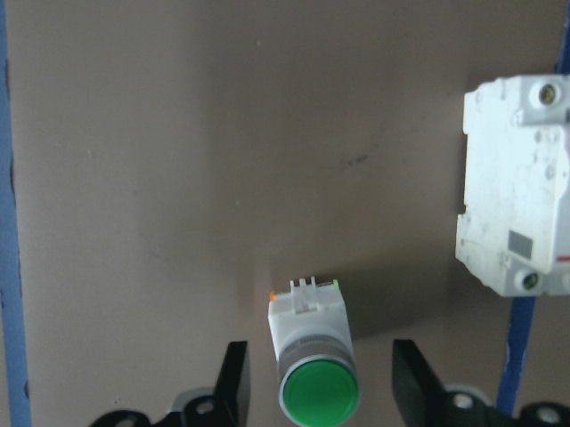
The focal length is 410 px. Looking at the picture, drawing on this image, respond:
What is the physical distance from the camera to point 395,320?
196mm

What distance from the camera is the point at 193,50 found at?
17.1cm

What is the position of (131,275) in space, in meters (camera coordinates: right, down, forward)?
(-0.073, 0.030, 0.189)

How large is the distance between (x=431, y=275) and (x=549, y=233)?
73 mm

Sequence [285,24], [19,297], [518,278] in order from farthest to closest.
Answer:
1. [19,297]
2. [285,24]
3. [518,278]

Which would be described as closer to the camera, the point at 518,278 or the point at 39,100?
the point at 518,278

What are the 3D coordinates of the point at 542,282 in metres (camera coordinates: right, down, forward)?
(0.091, 0.026, 0.148)

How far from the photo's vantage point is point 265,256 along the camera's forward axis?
7.44 inches

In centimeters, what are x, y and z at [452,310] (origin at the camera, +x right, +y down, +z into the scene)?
(7.7, 4.7, 19.6)

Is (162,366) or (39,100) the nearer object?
(39,100)

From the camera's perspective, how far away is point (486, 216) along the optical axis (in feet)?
0.528

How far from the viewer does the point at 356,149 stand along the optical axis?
180mm

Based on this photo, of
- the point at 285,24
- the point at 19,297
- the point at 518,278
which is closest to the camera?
the point at 518,278

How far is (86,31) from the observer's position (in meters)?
0.169

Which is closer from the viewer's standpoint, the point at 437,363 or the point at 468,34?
the point at 468,34

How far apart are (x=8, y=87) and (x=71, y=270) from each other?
3.28 inches

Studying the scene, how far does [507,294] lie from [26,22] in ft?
0.712

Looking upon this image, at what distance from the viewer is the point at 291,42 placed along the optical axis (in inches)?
6.75

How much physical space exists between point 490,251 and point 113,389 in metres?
0.183

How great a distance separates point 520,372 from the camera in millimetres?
203

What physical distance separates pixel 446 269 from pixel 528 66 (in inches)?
3.76

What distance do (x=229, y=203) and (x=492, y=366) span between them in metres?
0.151

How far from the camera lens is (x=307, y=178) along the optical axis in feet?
0.599
